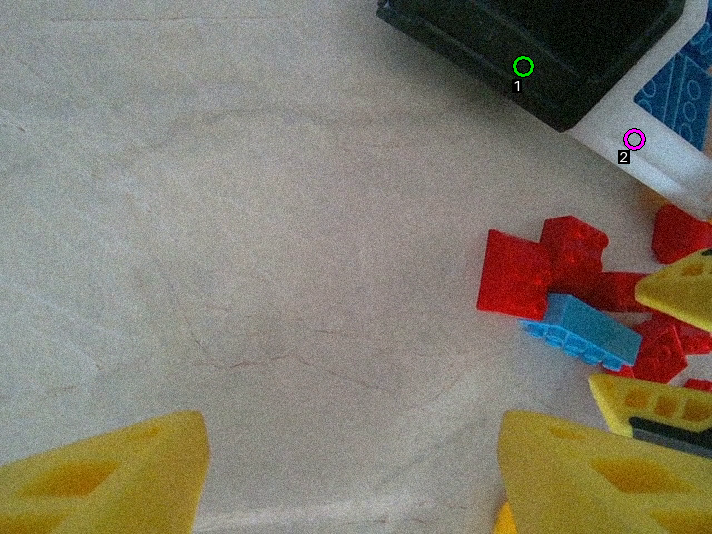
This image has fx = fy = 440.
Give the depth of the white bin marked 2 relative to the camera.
23.5 cm

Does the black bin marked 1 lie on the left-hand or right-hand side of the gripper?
right

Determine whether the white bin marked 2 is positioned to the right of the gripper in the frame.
yes

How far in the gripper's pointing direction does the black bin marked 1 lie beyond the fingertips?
16.6 cm

